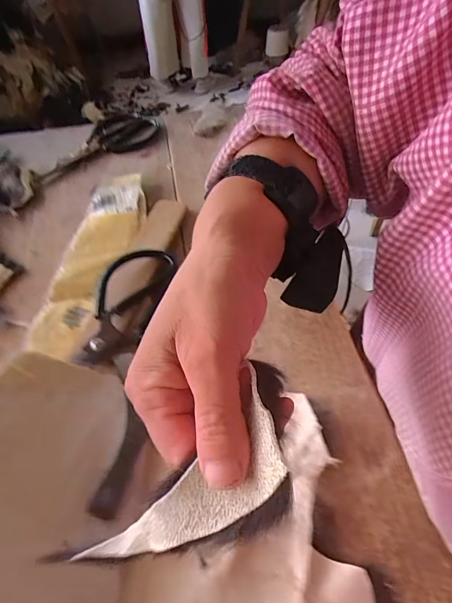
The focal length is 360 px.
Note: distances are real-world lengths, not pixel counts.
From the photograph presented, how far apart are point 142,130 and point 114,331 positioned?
1.375 feet

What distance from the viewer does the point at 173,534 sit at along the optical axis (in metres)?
0.161

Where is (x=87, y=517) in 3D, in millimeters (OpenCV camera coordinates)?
(-96, 150, 250)

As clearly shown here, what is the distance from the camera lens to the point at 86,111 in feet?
7.057

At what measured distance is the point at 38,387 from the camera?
0.288 meters

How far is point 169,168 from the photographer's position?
54.6 cm

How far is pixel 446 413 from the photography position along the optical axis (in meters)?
0.209

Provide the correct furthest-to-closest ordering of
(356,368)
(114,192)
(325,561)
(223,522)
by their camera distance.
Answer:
(114,192), (356,368), (325,561), (223,522)

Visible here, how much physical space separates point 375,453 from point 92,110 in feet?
7.957

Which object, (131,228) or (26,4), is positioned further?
(26,4)

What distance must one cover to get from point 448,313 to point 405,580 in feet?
0.610

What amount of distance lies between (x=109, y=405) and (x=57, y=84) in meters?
2.757

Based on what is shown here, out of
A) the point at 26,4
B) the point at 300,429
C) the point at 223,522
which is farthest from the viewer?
the point at 26,4

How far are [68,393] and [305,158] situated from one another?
0.255 meters

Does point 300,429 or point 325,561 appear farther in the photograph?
point 300,429

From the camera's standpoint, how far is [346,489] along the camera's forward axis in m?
0.278

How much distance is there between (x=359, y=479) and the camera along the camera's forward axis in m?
0.282

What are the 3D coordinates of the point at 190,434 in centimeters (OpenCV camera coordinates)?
(-1.6, 6.2, 16.7)

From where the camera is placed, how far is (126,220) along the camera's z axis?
454 millimetres

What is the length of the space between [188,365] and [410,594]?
0.762 ft

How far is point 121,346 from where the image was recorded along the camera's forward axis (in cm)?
33.3

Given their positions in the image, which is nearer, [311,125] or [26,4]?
[311,125]

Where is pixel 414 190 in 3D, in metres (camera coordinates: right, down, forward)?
(0.120, -0.071, 0.229)
